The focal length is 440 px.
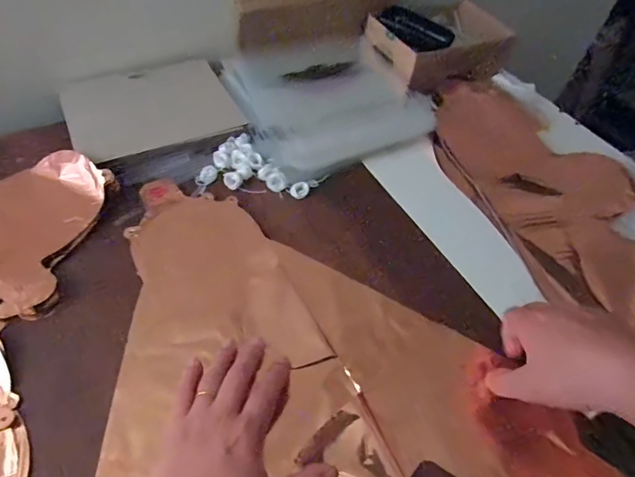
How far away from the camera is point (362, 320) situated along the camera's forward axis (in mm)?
414

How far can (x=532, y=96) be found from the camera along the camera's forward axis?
0.659m

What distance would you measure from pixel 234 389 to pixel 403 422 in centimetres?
14.3

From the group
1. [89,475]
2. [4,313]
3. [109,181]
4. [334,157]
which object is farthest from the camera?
[334,157]

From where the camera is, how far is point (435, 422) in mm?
378

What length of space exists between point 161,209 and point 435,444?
0.345m

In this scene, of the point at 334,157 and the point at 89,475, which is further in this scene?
the point at 334,157

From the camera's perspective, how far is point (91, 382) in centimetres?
35.5

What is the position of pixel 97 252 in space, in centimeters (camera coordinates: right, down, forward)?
(-21.5, 1.4, 42.4)

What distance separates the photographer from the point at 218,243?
45.0cm

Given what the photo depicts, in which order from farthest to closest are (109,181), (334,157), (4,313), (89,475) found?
(334,157) > (109,181) > (4,313) > (89,475)

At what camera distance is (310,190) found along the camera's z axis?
50.6cm

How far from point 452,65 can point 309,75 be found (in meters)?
0.207

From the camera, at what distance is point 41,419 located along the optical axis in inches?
12.97

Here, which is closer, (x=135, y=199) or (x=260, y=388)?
(x=260, y=388)

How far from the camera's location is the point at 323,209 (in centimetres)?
49.1

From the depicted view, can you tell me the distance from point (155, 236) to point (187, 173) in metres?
0.096

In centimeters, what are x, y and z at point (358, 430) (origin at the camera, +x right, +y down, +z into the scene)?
(3.2, 15.1, 35.1)

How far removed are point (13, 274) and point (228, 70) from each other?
355mm

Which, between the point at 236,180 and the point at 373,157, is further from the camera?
the point at 373,157

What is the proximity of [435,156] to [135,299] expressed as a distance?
15.35 inches

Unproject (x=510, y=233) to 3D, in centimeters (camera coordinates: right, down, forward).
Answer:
(21.3, -0.5, 50.3)

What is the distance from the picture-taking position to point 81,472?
0.313 meters
